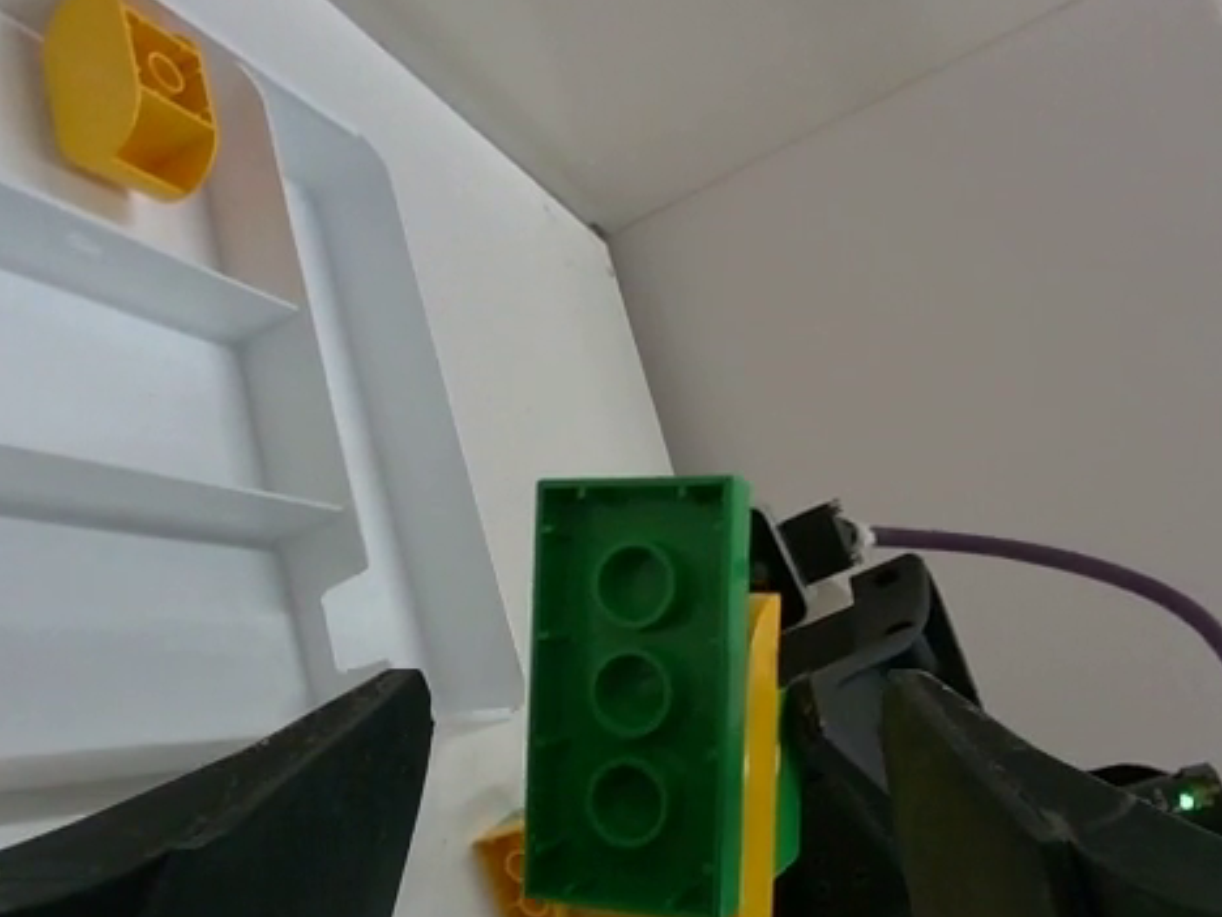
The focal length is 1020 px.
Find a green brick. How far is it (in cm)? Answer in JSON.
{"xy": [641, 557], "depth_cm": 15.1}
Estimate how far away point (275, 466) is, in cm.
37.1
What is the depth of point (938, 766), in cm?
11.5
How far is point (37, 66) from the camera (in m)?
0.339
